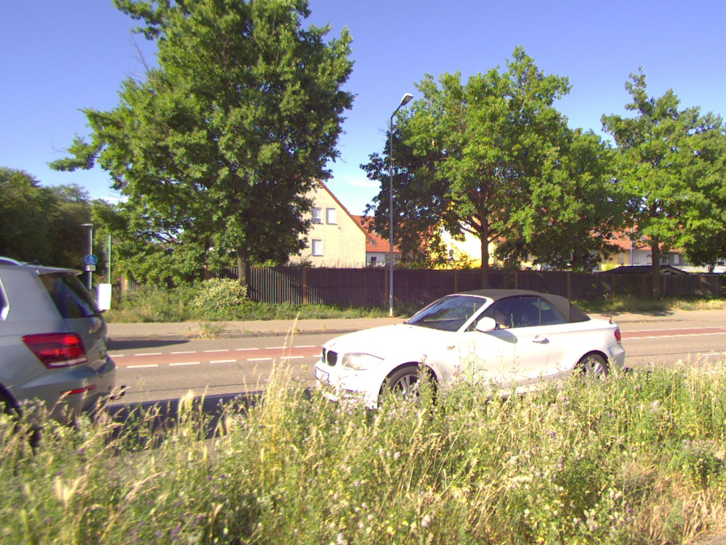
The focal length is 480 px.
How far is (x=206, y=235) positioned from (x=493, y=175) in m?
13.4

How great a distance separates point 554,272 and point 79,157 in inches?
933

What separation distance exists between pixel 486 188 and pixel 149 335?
15911mm

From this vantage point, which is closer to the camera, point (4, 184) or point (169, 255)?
point (169, 255)

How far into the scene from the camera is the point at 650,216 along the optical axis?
24.2 metres

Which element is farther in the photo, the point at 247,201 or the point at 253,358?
the point at 247,201

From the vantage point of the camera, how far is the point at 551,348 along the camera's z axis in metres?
5.85

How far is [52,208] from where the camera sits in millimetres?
44756

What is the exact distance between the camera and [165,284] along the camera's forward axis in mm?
20761

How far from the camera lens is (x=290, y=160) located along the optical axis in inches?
654

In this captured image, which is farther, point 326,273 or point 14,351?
point 326,273

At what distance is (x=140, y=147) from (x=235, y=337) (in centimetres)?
617

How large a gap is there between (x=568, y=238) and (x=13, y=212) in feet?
130

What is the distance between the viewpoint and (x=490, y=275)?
84.3 ft

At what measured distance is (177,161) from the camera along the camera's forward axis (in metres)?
15.8

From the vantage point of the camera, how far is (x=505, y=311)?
20.1 ft

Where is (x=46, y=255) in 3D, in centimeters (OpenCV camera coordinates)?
(-2681, -137, 4361)

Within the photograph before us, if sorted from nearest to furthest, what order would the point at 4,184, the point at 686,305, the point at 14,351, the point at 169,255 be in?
the point at 14,351
the point at 169,255
the point at 686,305
the point at 4,184

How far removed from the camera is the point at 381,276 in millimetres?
23164

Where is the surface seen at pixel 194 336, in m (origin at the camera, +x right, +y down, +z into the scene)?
(-4.83, 1.78, 14.43)

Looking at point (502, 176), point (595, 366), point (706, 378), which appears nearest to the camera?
point (706, 378)

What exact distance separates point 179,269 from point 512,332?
16.9 meters

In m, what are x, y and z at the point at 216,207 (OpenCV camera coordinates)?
(-5.02, -2.15, 17.19)
